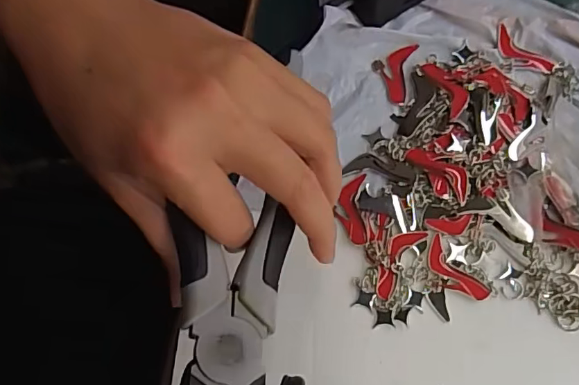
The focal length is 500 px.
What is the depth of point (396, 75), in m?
0.33
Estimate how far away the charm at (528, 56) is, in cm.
33.4
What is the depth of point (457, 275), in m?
0.29
